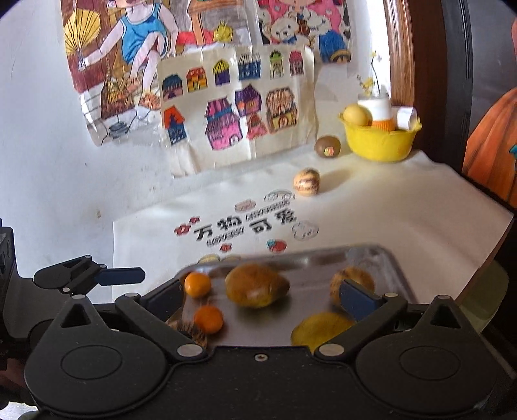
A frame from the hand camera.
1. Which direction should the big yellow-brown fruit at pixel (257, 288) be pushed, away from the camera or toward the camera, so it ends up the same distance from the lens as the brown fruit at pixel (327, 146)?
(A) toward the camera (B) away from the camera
B
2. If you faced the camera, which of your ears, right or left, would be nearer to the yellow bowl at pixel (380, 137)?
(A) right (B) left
B
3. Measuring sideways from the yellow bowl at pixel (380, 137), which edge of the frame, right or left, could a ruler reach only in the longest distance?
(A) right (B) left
B
